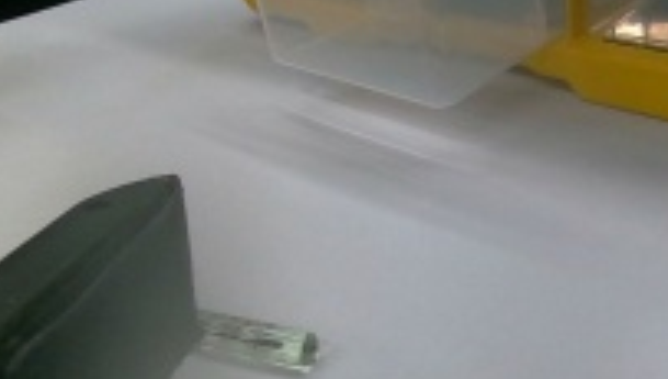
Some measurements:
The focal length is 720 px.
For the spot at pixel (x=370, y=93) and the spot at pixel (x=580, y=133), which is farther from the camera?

the spot at pixel (x=370, y=93)

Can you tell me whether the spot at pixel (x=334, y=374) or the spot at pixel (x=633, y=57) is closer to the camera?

the spot at pixel (x=334, y=374)

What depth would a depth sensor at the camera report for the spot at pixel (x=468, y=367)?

0.195 m

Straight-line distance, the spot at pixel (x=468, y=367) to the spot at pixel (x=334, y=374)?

0.038 m

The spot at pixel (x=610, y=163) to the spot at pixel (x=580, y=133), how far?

0.027 m

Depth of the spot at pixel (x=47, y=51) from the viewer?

0.512 m

